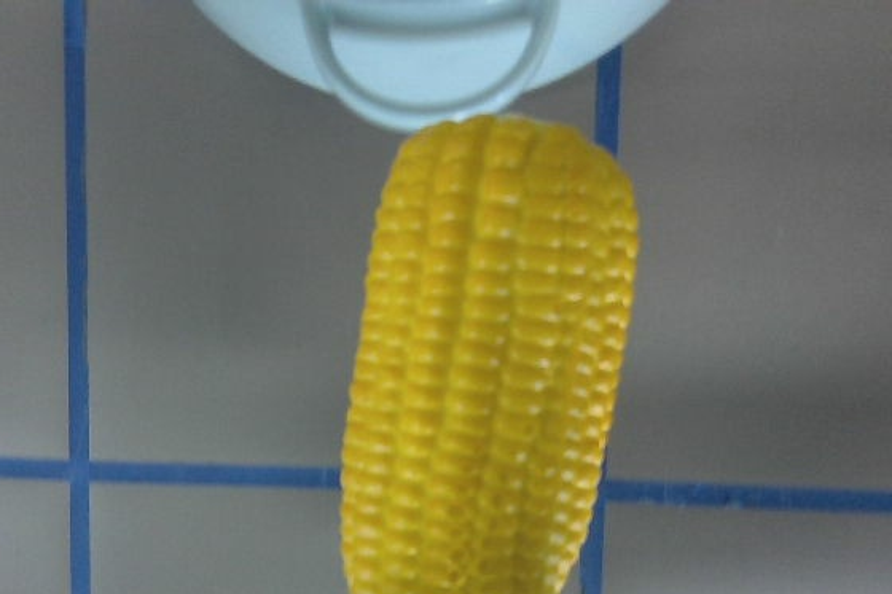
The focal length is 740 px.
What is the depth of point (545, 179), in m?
0.130
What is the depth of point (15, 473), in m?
0.347
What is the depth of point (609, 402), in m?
0.136
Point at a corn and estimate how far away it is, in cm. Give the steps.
Pixel: (500, 279)
Endpoints: (347, 425), (601, 461)
Size in pixels = sqrt((601 - 347)^2 + (461 - 425)^2) = 257 px
True size: about 4.8 cm
Depth = focal length * true size / size in pixels = 740 * 4.8 / 257 = 13.8 cm
